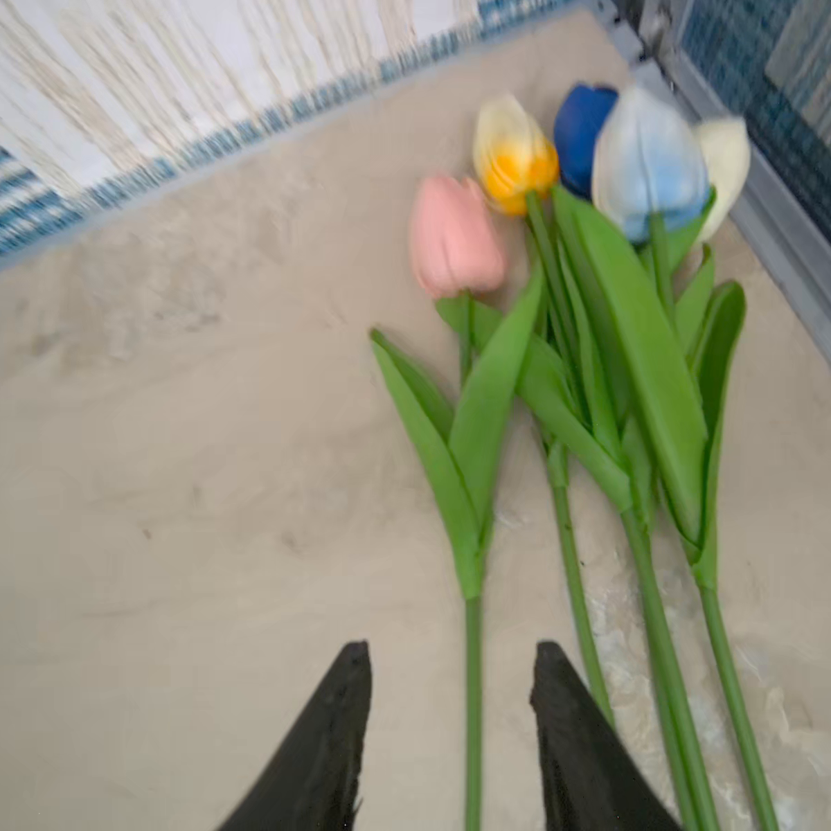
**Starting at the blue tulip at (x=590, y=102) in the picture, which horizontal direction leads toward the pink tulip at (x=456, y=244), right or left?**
left

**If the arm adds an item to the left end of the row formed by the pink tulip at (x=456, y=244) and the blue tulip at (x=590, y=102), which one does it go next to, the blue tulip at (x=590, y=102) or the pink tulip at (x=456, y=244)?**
the pink tulip

